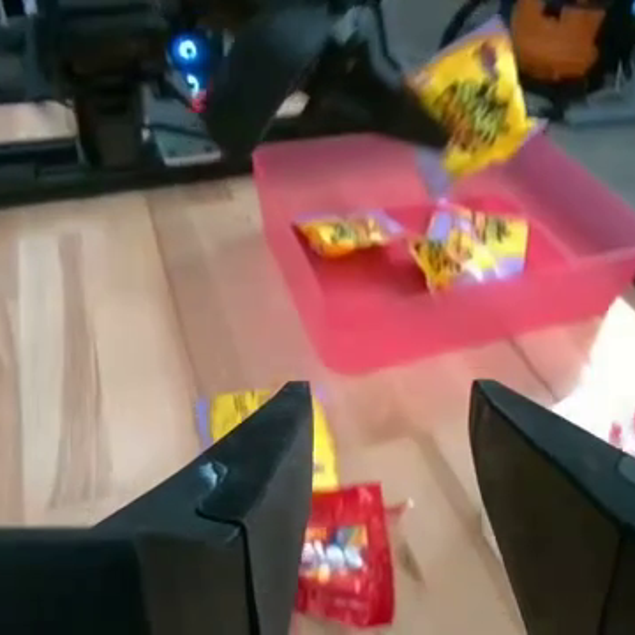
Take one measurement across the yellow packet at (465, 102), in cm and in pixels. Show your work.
Real size: about 4.5 cm
Edges: (432, 116), (518, 82)
Apparent size = sqrt((518 - 432)^2 + (116 - 82)^2) = 92 px
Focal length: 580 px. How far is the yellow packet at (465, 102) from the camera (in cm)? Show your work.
Depth = focal length * real size / apparent size = 580 * 4.5 / 92 = 28.4 cm
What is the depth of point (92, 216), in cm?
46.1
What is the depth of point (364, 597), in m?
0.255
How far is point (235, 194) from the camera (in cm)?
50.2
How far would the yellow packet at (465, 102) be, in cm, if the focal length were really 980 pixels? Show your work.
Depth = focal length * real size / apparent size = 980 * 4.5 / 92 = 47.9 cm
